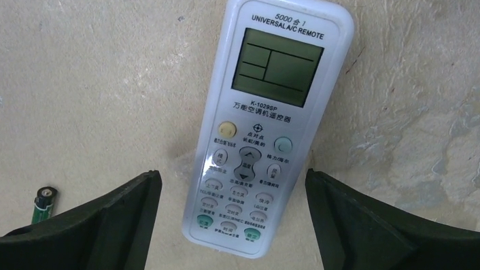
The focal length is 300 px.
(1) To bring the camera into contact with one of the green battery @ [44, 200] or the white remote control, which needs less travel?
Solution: The white remote control
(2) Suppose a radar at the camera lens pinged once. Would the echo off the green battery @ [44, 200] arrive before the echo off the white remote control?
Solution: No
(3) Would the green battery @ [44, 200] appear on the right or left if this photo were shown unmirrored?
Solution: Left
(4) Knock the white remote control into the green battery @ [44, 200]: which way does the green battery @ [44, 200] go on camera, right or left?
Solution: Left
